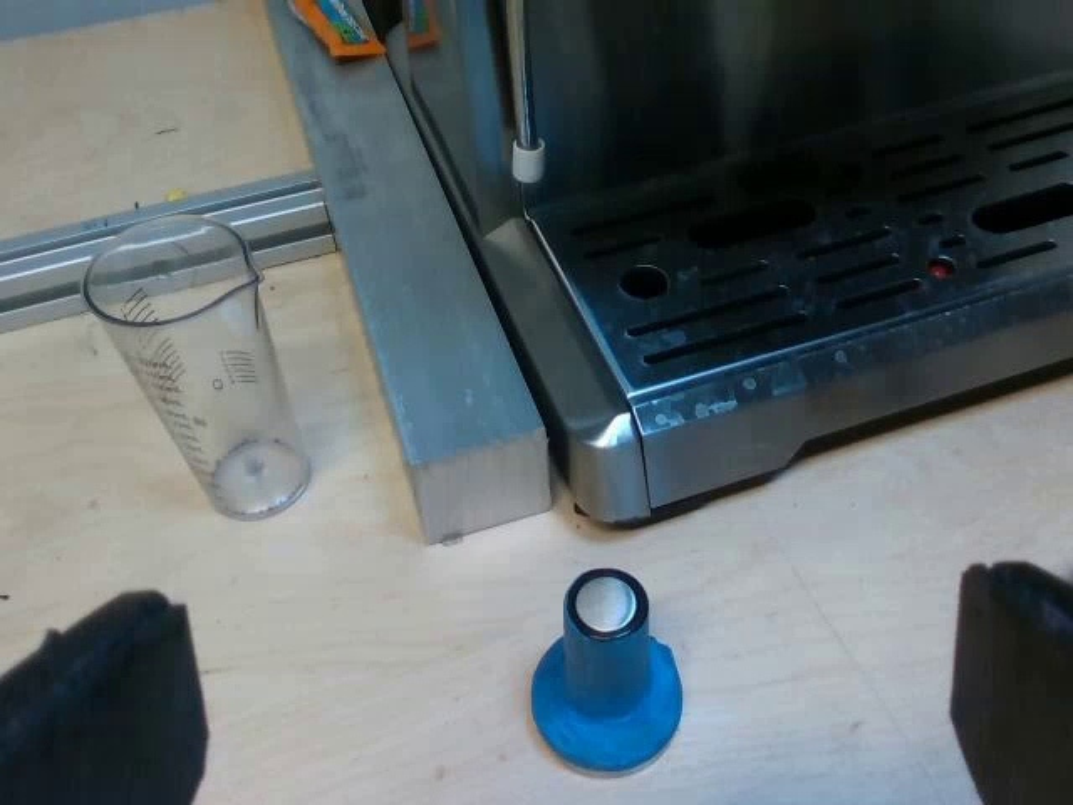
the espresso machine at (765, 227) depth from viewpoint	42.6 centimetres
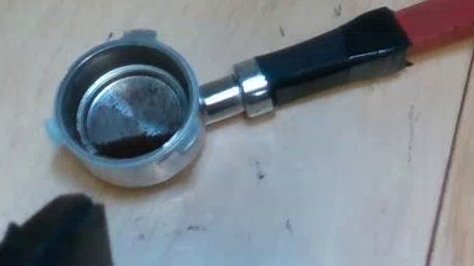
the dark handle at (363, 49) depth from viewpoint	35.1 centimetres
